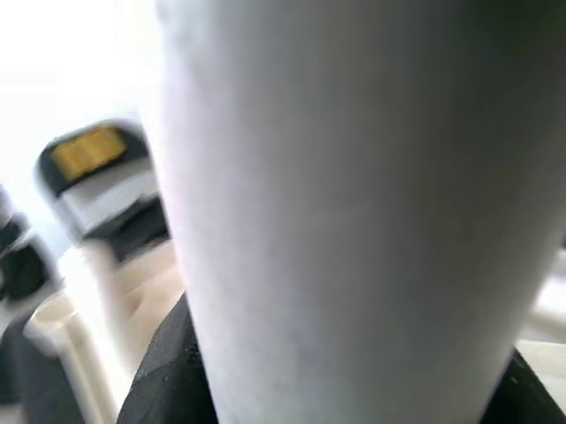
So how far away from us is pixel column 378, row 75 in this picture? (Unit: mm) 39 millimetres
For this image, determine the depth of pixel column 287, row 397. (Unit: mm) 60 millimetres
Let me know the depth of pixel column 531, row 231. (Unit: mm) 51 millimetres
